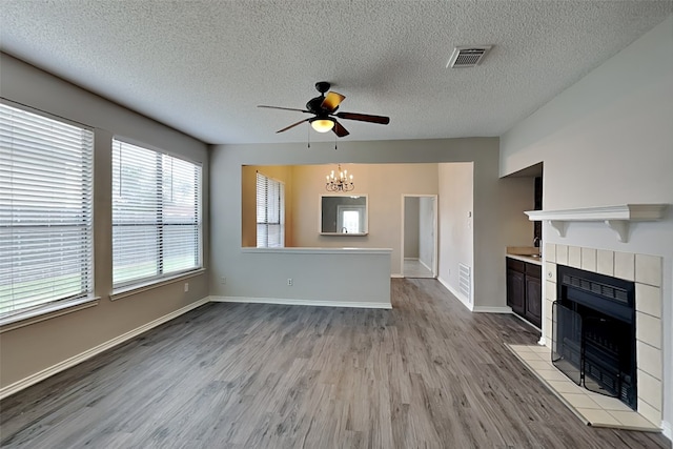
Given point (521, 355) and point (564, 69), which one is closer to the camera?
point (564, 69)

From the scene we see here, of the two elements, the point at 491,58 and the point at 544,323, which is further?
the point at 544,323

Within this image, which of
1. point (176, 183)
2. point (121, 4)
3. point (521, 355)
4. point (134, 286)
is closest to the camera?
point (121, 4)

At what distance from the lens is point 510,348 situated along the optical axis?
3201 mm

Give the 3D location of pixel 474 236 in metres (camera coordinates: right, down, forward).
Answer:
(2.17, 0.18, 4.57)

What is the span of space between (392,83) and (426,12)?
3.06 feet

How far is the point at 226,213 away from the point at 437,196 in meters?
5.04

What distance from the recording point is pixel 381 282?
15.7 feet

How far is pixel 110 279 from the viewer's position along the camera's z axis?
10.6 ft

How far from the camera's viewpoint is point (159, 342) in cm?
334

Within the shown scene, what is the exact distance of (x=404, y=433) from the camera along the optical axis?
6.29ft

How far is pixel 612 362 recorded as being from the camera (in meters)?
2.30

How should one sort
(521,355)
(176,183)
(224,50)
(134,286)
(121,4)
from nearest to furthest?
(121,4)
(224,50)
(521,355)
(134,286)
(176,183)

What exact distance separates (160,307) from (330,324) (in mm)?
2322

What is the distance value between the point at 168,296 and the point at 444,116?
174 inches

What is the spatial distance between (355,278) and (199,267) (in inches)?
104

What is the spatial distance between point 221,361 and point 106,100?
3035 millimetres

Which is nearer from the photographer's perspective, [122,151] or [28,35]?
[28,35]

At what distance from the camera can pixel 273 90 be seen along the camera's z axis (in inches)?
115

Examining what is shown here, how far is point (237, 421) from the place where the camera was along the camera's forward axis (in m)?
2.03

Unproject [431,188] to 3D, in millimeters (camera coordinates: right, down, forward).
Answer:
(2424, -911, 7430)

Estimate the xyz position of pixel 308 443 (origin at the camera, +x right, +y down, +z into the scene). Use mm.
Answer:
(-175, 1372, 1830)

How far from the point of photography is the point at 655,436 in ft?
6.21
